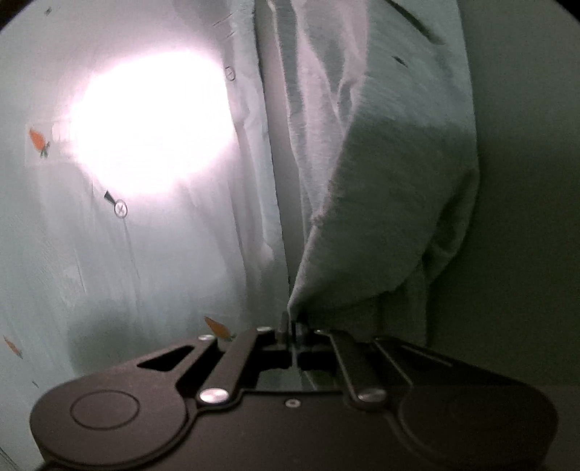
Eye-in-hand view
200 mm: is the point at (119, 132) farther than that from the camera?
yes
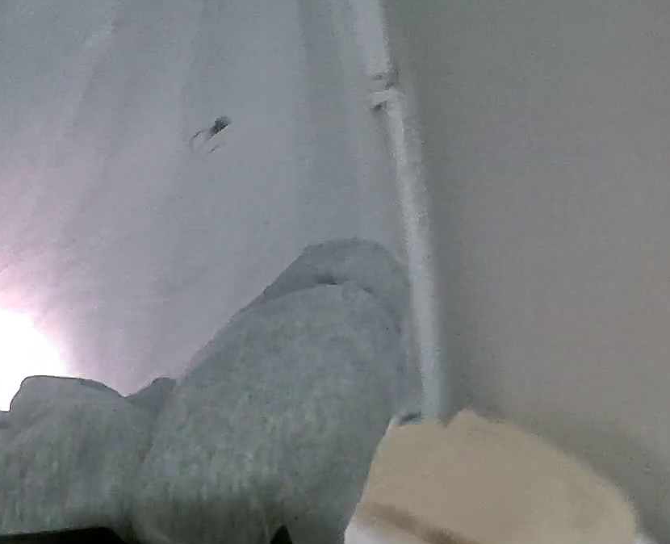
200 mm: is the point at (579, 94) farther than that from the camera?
yes
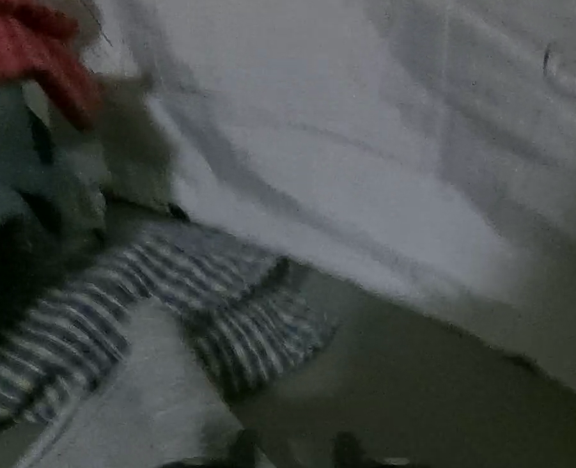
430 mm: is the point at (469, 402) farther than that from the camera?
no
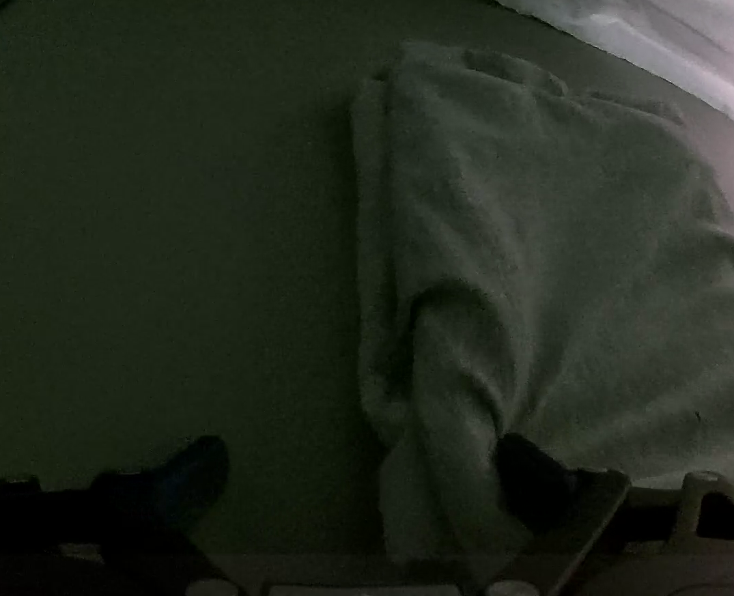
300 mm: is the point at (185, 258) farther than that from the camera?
no
